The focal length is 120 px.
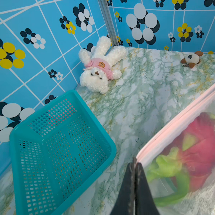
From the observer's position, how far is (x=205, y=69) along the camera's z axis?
1.612 feet

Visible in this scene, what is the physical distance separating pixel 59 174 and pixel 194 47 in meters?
0.876

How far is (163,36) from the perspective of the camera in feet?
2.174

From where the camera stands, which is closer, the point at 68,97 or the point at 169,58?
the point at 68,97

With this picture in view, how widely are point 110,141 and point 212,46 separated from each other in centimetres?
72.5

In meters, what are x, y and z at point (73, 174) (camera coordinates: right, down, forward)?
(-0.109, 0.214, 0.457)

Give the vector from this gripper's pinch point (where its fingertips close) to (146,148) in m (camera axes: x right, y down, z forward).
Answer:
(0.013, -0.013, 0.003)

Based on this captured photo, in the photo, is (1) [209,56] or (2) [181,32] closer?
(1) [209,56]

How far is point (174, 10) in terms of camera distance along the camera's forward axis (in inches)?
21.28

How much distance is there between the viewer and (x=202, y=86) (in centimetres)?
45.4

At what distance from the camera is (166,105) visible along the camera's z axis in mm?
467

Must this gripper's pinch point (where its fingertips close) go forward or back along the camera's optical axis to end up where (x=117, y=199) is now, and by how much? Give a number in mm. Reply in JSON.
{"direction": "back", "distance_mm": 31}

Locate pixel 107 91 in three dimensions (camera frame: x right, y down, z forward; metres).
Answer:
(0.005, -0.077, 0.625)

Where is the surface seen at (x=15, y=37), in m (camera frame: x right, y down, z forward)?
(-0.320, -0.237, 0.495)

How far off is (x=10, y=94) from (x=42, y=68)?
0.149 m

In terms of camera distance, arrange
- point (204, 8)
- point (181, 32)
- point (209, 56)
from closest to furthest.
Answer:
point (204, 8), point (209, 56), point (181, 32)

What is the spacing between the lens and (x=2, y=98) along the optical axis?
52.6 centimetres

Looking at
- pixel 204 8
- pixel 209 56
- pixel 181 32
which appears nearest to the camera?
pixel 204 8

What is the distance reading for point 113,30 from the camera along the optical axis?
2.678ft

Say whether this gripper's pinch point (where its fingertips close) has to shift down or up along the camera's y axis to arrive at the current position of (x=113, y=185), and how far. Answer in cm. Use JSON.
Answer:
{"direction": "down", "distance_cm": 18.1}

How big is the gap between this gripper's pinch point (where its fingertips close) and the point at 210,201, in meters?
0.322

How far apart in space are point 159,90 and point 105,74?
0.911 feet

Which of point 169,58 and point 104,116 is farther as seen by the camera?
point 169,58

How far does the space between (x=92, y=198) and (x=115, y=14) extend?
0.883 meters

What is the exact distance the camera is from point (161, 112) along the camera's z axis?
0.460 meters

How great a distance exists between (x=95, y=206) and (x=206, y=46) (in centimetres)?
85.4

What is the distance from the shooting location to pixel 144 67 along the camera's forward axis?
0.634 meters
